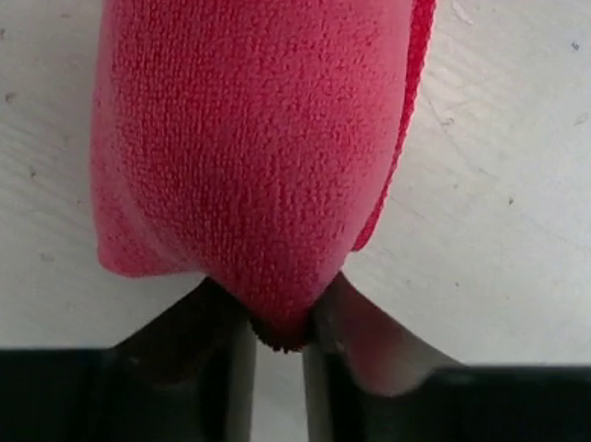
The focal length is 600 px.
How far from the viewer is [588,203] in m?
0.185

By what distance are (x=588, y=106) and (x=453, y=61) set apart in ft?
0.148

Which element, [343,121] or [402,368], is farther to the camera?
[343,121]

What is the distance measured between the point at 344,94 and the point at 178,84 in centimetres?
2.7

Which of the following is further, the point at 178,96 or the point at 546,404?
the point at 178,96

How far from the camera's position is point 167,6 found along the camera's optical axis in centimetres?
9.1

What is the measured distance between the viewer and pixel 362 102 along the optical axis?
10.0cm

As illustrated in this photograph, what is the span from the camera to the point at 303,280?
10.5cm

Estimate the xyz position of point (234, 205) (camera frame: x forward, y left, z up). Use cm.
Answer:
(9.8, 1.0, 0.3)

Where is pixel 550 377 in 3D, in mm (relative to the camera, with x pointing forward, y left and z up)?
(34, -14, -9)

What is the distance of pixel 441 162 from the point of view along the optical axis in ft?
0.568

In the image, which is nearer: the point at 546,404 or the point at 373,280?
the point at 546,404

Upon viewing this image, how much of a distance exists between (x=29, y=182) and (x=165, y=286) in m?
0.046

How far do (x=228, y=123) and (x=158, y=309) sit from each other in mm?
92

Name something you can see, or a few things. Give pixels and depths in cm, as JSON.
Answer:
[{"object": "roll", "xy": [249, 67], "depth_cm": 9.3}]

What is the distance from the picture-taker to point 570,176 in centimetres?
18.1

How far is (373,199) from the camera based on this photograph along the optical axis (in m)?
0.109

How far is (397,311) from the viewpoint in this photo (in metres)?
0.184
